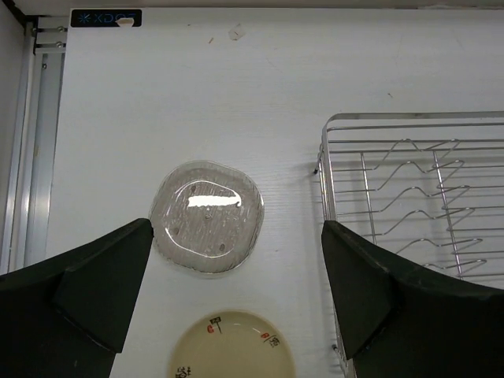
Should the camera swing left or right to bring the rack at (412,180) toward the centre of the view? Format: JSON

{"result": "right"}

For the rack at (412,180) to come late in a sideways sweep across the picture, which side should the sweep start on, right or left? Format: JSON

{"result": "left"}

